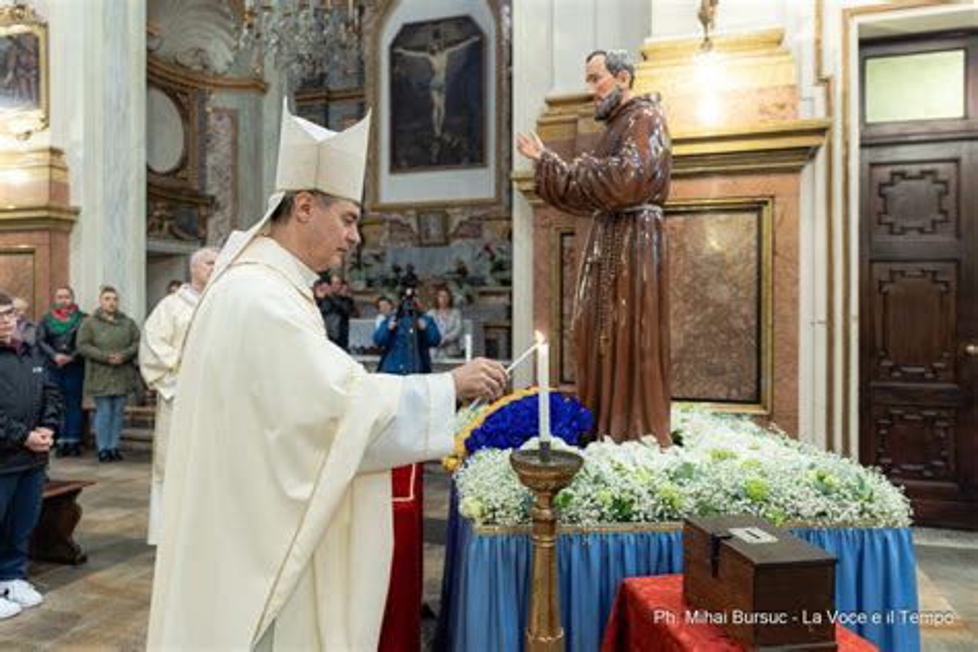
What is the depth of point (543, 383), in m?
1.790
